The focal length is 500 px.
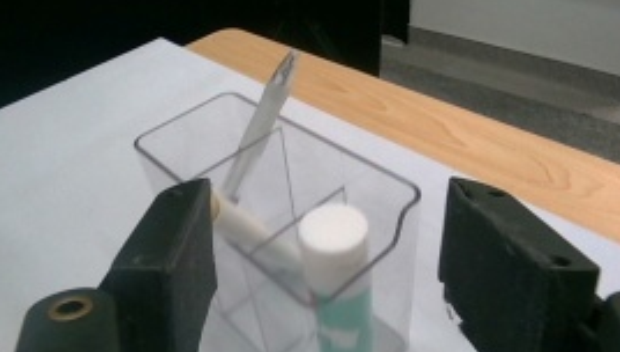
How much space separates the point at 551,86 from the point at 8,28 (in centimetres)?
146.4

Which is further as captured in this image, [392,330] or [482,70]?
[482,70]

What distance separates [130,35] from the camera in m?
1.24

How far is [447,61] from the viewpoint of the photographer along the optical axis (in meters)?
1.77

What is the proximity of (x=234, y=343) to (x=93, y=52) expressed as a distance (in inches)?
44.18

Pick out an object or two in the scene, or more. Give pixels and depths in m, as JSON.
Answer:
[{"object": "glue stick", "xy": [338, 295], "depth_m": 0.173}]

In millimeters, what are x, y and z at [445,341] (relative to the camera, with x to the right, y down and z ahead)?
(66, 82, 248)

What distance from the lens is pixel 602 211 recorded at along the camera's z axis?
1.093 ft

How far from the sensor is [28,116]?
474mm

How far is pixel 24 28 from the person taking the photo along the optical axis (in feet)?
3.49

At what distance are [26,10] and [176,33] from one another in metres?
0.38

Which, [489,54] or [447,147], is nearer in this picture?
[447,147]

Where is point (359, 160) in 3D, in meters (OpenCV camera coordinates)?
(0.021, -0.006, 0.214)

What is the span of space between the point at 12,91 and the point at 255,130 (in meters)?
1.09

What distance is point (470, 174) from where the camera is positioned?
374 millimetres

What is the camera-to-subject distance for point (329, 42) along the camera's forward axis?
5.078ft

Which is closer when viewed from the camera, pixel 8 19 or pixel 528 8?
pixel 8 19

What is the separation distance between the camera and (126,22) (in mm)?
1222
